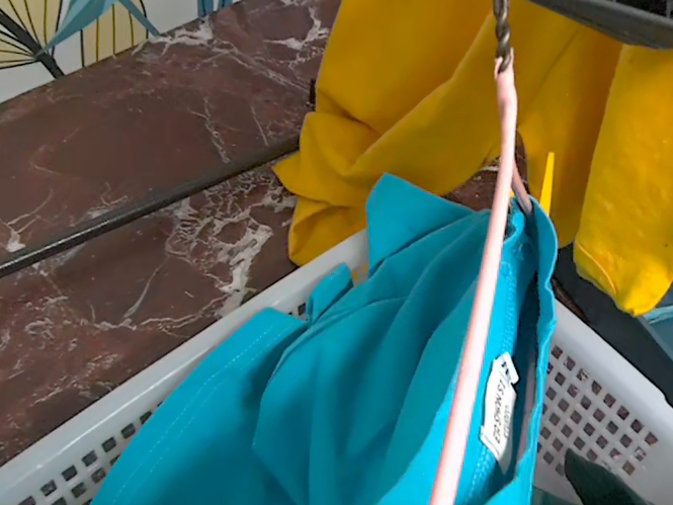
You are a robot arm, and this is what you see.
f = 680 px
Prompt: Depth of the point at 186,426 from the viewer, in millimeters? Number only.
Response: 367

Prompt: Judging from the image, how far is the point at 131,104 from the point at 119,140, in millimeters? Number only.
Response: 47

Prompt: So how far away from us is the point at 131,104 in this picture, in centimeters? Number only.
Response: 67.3

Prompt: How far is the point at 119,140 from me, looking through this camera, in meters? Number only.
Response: 0.644

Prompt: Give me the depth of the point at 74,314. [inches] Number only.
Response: 20.8

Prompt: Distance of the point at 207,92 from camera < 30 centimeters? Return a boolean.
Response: False

